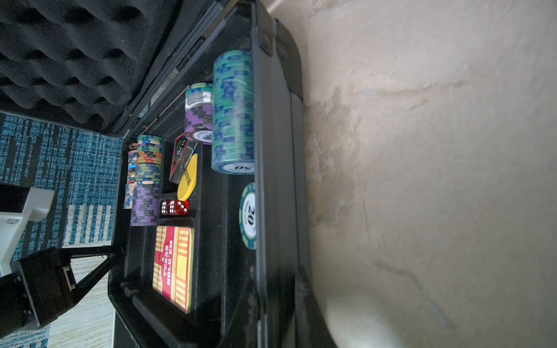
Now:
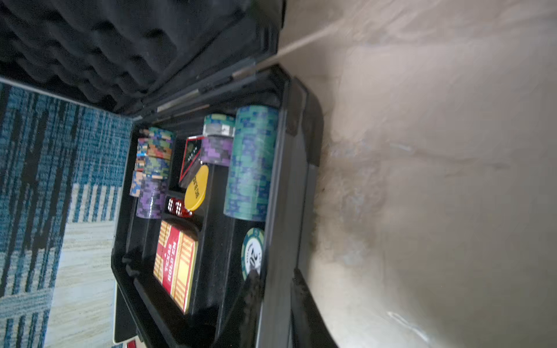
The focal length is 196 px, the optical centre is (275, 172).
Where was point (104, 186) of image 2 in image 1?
[100, 206]
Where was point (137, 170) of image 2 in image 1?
[129, 183]
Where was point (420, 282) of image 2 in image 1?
[401, 221]
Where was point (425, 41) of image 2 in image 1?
out of view
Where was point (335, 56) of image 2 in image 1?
[299, 28]
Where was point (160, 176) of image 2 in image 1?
[151, 181]
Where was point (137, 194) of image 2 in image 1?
[130, 206]
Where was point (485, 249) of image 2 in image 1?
[459, 169]
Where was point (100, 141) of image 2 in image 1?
[95, 161]
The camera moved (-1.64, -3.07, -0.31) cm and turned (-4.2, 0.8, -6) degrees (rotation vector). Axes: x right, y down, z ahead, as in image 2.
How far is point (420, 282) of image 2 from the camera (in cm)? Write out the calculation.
In image 1: (401, 221)
Lens distortion: small, but non-square pixels can throw off triangulation
Depth by eye ≈ 9.9 cm
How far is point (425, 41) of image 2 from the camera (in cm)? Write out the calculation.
In image 1: out of view, so can't triangulate
Depth by eye ≈ 10.9 cm
